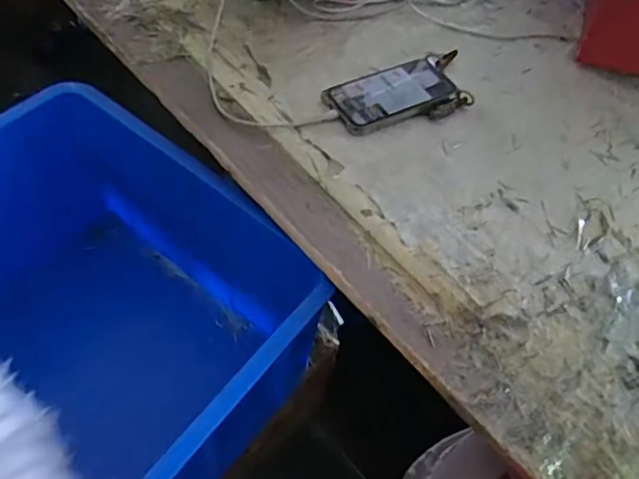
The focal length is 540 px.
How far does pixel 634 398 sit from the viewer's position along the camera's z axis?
0.45 meters

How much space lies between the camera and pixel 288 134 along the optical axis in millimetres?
577

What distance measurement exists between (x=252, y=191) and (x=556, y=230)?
1.018 ft

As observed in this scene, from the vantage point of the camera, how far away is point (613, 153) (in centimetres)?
62.1

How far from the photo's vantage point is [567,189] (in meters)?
0.58

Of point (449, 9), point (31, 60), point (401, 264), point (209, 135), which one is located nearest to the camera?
point (401, 264)

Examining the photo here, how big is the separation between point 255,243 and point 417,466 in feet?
1.23

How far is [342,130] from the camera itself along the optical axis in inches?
22.89

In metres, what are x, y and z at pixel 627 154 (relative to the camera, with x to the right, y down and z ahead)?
(0.353, -0.097, 0.619)

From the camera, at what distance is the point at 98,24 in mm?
633

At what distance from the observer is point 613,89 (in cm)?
68.4

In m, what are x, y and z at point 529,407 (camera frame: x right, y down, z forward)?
(0.173, 0.138, 0.446)

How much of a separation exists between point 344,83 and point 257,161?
0.15 metres

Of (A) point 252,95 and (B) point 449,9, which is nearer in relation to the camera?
(A) point 252,95

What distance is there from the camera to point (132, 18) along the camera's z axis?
643mm

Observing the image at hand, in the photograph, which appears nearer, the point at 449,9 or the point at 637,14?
the point at 637,14

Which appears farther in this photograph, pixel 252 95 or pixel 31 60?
pixel 31 60

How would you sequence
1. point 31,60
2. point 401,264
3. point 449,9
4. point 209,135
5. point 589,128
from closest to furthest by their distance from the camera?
point 401,264 < point 209,135 < point 589,128 < point 449,9 < point 31,60

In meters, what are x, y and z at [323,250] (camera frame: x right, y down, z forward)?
(0.004, 0.010, 0.508)

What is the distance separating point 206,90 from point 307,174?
157 mm

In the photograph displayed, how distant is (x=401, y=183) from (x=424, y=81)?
0.469 ft

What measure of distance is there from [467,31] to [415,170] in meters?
0.27

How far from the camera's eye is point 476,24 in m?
0.72
